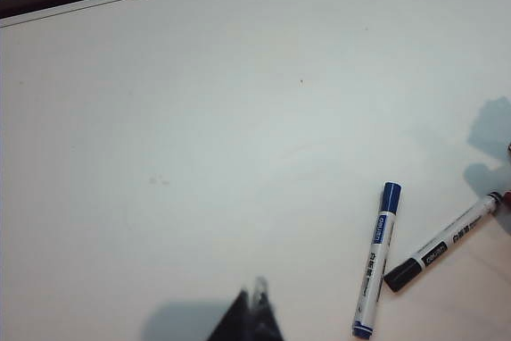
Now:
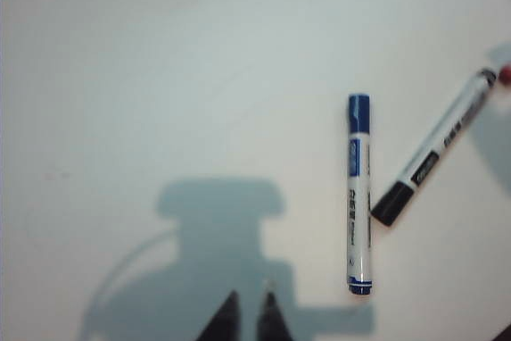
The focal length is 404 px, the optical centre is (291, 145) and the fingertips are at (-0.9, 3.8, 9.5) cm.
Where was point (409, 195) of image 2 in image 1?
[418, 272]
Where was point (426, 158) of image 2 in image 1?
[437, 246]
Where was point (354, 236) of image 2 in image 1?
[367, 289]
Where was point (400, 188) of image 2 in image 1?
[412, 264]
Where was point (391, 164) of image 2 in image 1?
[408, 244]
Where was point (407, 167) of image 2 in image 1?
[420, 249]
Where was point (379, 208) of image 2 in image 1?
[391, 274]
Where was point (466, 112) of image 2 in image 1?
[475, 220]
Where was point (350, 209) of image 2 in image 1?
[368, 267]
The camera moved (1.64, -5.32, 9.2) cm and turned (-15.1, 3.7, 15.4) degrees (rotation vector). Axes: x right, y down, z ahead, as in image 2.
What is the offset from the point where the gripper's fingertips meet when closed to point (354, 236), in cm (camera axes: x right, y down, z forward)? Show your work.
In image 1: (367, 289)
Lens distortion: small
Corrected for the turn = (367, 289) rotated by (15.1, -3.7, -15.4) degrees = (357, 157)
Parallax in y = 157 - 236 = -79 px
Pixels from centre = 157 - 145 = 12 px
Depth = (focal length * move down - pixels from centre * move ahead) / parallax = (404 * (-5.32) - 12 * 9.2) / (-79) = (-2149.28 - 110.4) / (-79) = -2259.68 / (-79) = 28.6 cm
Right of the camera = (x - centre x) * depth / focal length = (354 - 291) * 28.6 / 404 = 4.5 cm
Down from the camera = (y - centre y) * depth / focal length = (236 - 145) * 28.6 / 404 = 6.4 cm
Offset = (right, down, depth) - fingertips = (4.5, 6.4, 28.6) - (-0.9, 3.8, 9.5) = (5.4, 2.6, 19.1) cm
If I closed now, would that point be between the fingertips? no
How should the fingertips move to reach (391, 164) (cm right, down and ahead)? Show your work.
In image 1: (408, 244)
Lens distortion: small
Corrected for the turn = (408, 244) rotated by (15.1, -3.7, -15.4) degrees = (386, 106)
Parallax in y = 106 - 164 = -58 px
Pixels from centre = 106 - 145 = -39 px
Depth = (focal length * move down - pixels from centre * move ahead) / parallax = (404 * (-5.32) - (-39) * 9.2) / (-58) = (-2149.28 - (-358.8)) / (-58) = -1790.48 / (-58) = 30.9 cm
Right of the camera = (x - centre x) * depth / focal length = (391 - 291) * 30.9 / 404 = 7.6 cm
Down from the camera = (y - centre y) * depth / focal length = (164 - 145) * 30.9 / 404 = 1.5 cm
Offset = (right, down, depth) - fingertips = (7.6, 1.5, 30.9) - (-0.9, 3.8, 9.5) = (8.5, -2.3, 21.4) cm
If I closed now, would that point be between the fingertips? no
